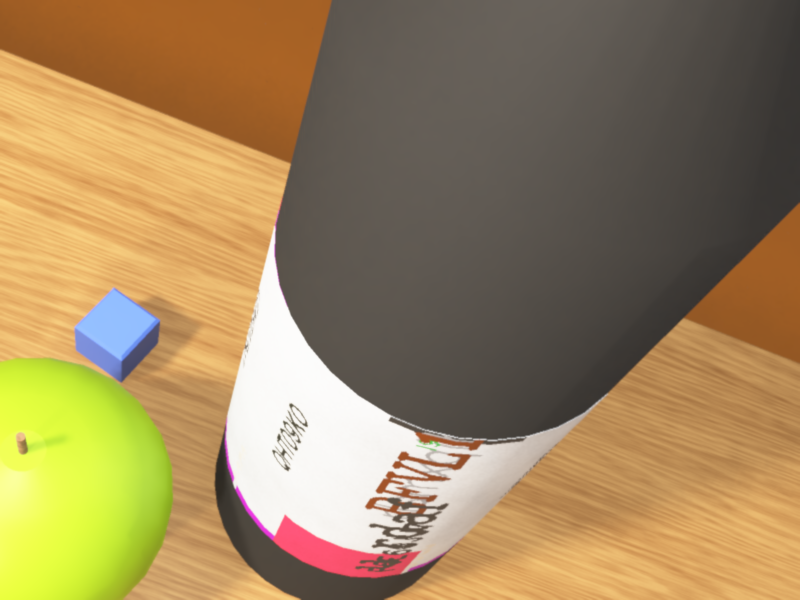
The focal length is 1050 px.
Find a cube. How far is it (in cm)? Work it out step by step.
Position in the image: (117, 334)
Edge pixels: (88, 313), (146, 355)
Apparent size = sqrt((146 - 88)**2 + (355 - 313)**2) = 72 px
Actual size ~ 2.6 cm
Depth = focal length * actual size / apparent size = 1050 * 2.6 / 72 = 37.9 cm
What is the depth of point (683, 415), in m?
0.421
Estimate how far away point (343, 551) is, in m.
0.298
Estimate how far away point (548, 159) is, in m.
0.148
